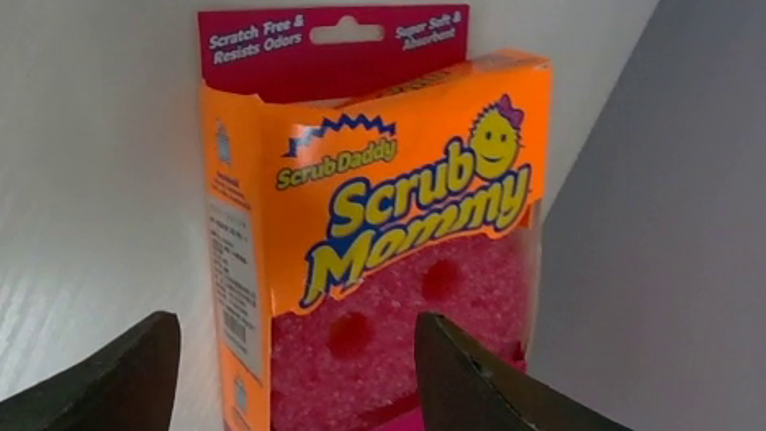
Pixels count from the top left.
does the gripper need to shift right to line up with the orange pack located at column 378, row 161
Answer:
yes
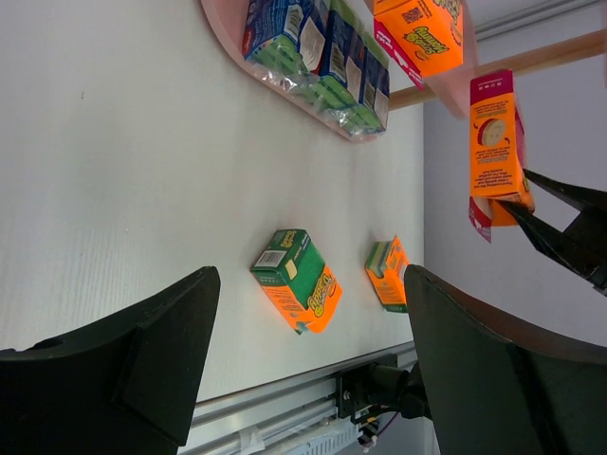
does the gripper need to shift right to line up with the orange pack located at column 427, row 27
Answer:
yes
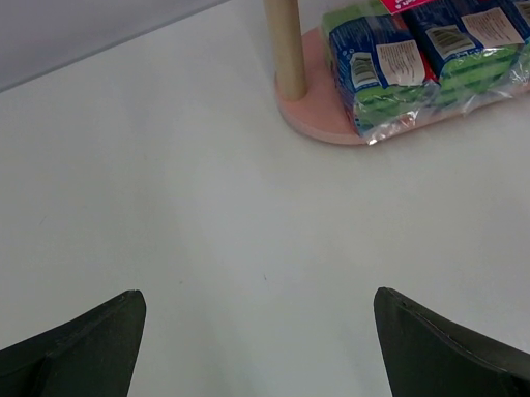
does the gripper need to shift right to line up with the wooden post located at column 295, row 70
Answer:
yes
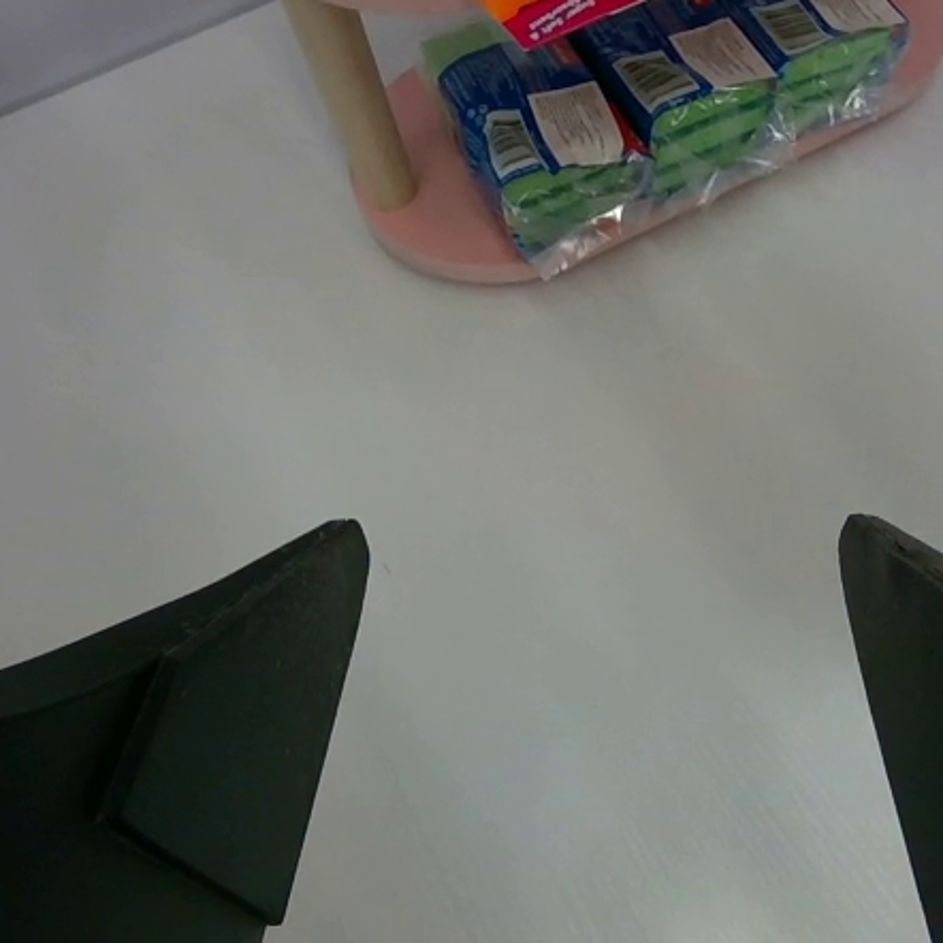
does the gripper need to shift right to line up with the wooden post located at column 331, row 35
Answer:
no
